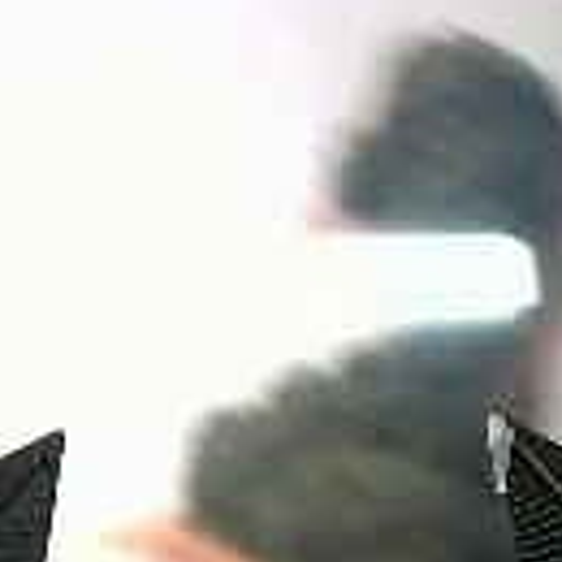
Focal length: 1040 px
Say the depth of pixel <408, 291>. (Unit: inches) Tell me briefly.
From the lens, pixel <408, 291> is about 17.5 inches away.

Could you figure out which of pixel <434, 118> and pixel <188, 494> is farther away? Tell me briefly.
Comparing pixel <188, 494> and pixel <434, 118>, the more distant object is pixel <434, 118>.

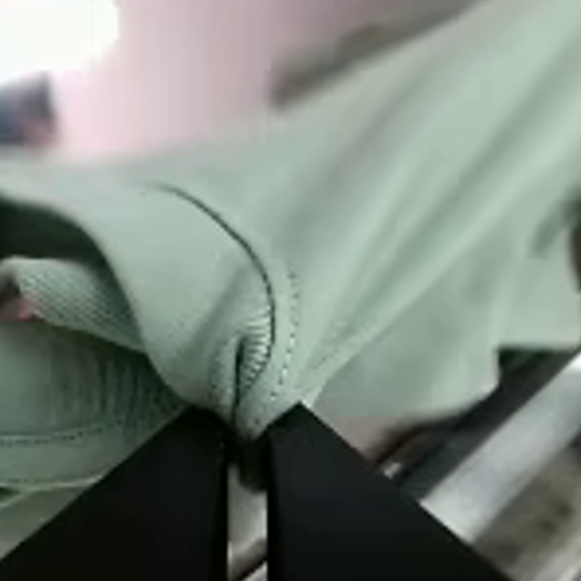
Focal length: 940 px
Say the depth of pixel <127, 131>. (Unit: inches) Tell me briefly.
From the lens, pixel <127, 131> is about 18.4 inches away.

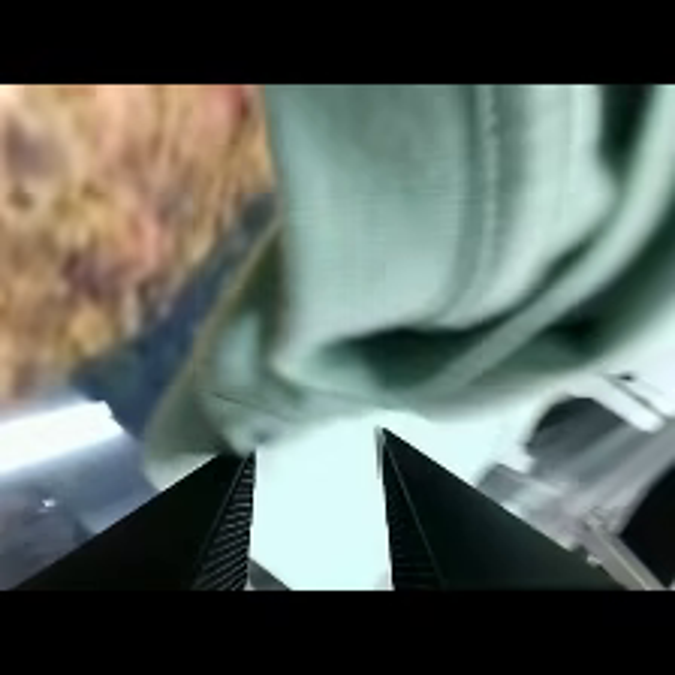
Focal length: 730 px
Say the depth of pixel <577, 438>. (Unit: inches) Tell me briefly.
From the lens, pixel <577, 438> is about 19.1 inches away.

